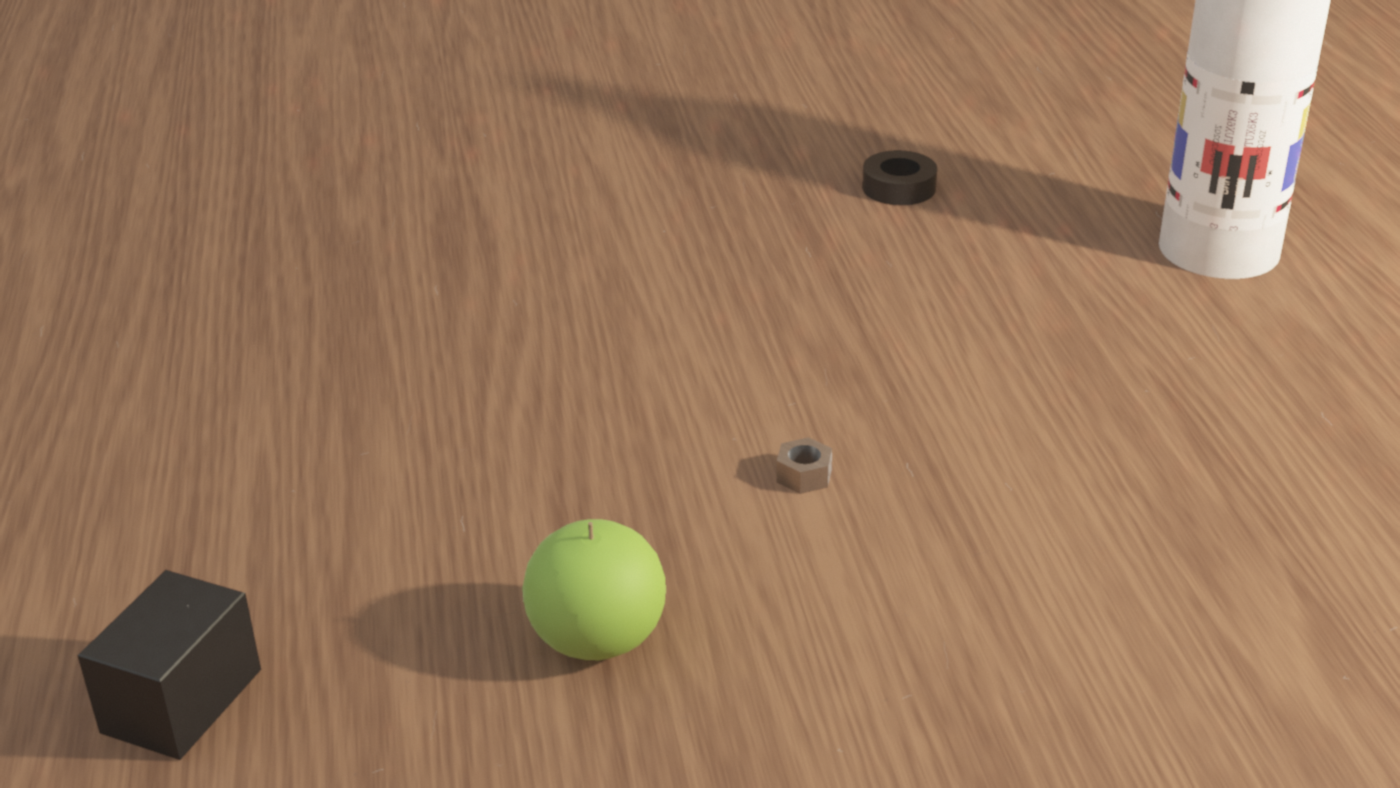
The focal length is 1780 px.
How much distance separates the camera from the box seen at (170, 663)?
89.4 cm
quick check: point (545, 625) or the nut seen at (804, 465) closer to cam?
point (545, 625)
how much farther is point (1255, 237) compared to point (1187, 551)
23.9 cm
Find the distance between point (477, 68) and the camera.
162.8 cm
Estimate the distance between the camera and point (1120, 498).
108.7 cm
How far is point (717, 636) from me, looking through this camera?
98.9 cm
Compute the depth of point (560, 507) in camera coordinates.
108.7 cm
